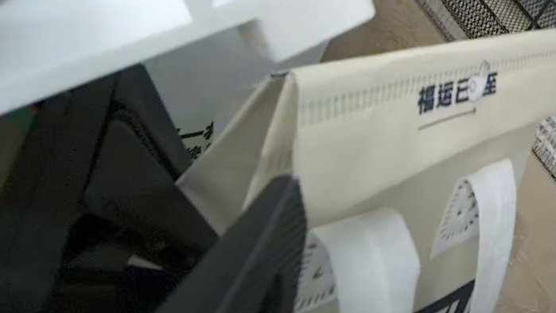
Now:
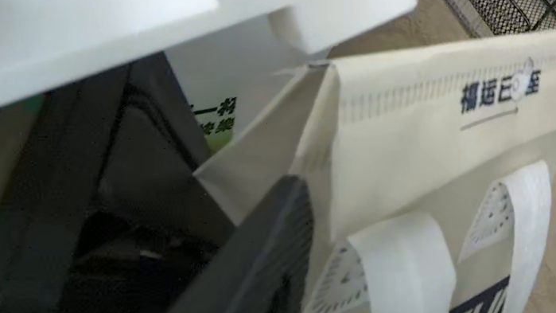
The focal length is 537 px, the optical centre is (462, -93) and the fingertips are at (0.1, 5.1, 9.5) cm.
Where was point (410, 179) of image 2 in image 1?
[369, 176]
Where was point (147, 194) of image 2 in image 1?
[131, 199]
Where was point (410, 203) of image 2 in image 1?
[370, 198]
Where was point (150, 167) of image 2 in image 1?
[134, 175]
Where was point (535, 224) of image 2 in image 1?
[500, 218]
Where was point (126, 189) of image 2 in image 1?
[111, 194]
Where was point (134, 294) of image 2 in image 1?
[119, 298]
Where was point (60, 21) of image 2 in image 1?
[50, 39]
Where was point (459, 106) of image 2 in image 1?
[416, 107]
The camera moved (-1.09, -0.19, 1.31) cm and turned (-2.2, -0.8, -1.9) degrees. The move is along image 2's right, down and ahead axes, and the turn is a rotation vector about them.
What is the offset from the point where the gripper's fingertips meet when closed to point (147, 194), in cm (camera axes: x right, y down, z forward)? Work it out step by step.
Same point in image 1: (131, 199)
Lens distortion: small, but non-square pixels can throw off triangulation
Depth by eye ≈ 11.7 cm
Right of the camera ≈ -6.9 cm
Down from the camera ≈ 5.8 cm
From the fingertips = (right, down, depth) - fingertips = (-6.9, 5.8, 11.7) - (0.1, 5.1, 9.5) = (-7.0, 0.7, 2.2) cm
Between the fingers? no
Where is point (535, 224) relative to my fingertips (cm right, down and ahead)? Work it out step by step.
Same point in image 1: (500, 218)
Lens distortion: small
Corrected for the turn = (500, 218) rotated by (2.2, 0.8, 1.9) degrees = (497, 193)
Parallax in x = 497 - 535 = -38 px
Pixels from centre = 497 - 462 = 35 px
Depth = (focal length * move right - pixels from centre * move ahead) / parallax = (537 * (-1.09) - 35 * 1.31) / (-38) = (-585.33 - 45.85) / (-38) = -631.18 / (-38) = 16.6 cm
Right of the camera ≈ 2.3 cm
Down from the camera ≈ 9.1 cm
From the fingertips = (right, down, depth) - fingertips = (2.3, 9.1, 16.6) - (0.1, 5.1, 9.5) = (2.2, 4.0, 7.1) cm
Between the fingers? no
